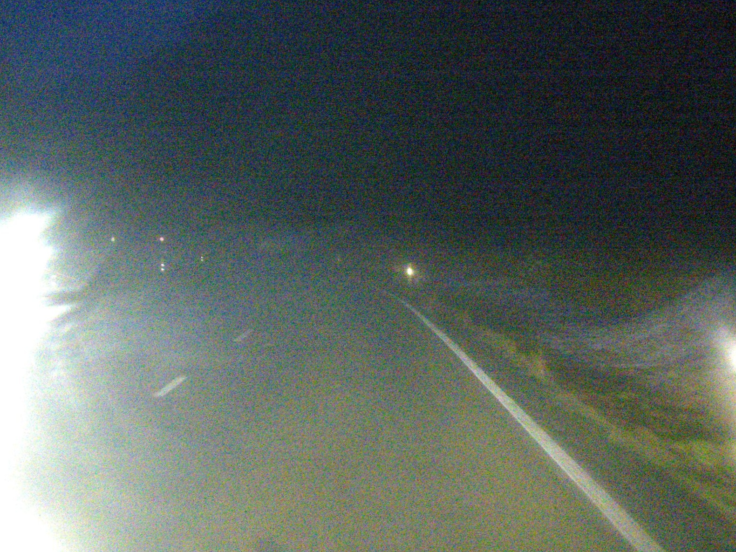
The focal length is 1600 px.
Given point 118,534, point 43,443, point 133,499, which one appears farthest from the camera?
point 43,443

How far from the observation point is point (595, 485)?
10.4 m

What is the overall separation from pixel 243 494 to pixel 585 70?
33.9m

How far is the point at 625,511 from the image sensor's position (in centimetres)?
957

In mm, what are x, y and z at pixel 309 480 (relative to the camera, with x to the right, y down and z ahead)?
(-401, 1389, 10917)

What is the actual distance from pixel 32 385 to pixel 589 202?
42053 mm

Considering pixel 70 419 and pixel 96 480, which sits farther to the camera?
pixel 70 419

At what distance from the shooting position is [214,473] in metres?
11.2

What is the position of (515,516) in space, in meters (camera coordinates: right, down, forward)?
(0.87, 1.41, 9.44)

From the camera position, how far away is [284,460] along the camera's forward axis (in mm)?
11909

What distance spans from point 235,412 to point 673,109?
70.2 feet

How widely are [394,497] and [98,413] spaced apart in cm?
574

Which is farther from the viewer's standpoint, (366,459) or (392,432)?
(392,432)

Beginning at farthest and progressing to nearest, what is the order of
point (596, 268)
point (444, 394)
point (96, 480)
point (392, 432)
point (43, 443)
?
1. point (596, 268)
2. point (444, 394)
3. point (392, 432)
4. point (43, 443)
5. point (96, 480)

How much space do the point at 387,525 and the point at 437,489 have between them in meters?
1.57

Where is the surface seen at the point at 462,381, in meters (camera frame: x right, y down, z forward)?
(1.14, 1.26, 19.25)

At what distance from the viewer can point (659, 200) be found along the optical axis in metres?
41.3

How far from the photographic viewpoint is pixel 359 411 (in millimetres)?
15409

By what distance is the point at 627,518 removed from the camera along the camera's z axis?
30.5ft

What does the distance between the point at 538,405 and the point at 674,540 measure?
7.24 meters

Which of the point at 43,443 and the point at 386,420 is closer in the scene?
the point at 43,443

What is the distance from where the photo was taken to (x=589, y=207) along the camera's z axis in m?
52.9

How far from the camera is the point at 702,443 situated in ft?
39.5
